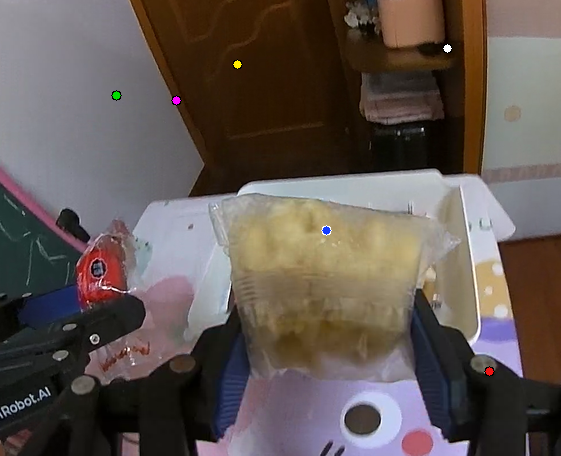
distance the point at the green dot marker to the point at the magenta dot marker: 41 centimetres
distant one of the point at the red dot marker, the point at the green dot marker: the point at the green dot marker
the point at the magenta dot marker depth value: 162 centimetres
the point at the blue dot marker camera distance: 11 centimetres
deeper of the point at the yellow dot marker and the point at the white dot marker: the point at the yellow dot marker
